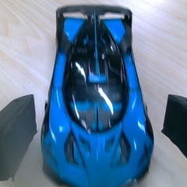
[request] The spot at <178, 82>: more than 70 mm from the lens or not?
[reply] Yes
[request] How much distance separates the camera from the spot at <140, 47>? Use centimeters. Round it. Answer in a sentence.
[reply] The distance from the camera to the spot at <140, 47> is 18 cm.
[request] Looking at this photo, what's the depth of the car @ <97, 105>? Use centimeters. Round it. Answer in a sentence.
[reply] In this image, the depth of the car @ <97, 105> is roughly 11 cm.
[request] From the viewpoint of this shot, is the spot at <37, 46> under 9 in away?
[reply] Yes
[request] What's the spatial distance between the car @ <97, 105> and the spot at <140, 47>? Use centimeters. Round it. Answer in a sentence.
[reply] The distance separating the car @ <97, 105> and the spot at <140, 47> is roughly 10 cm.
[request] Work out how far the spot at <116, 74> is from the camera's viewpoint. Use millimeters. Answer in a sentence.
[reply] In this image, the depth of the spot at <116, 74> is roughly 118 mm.
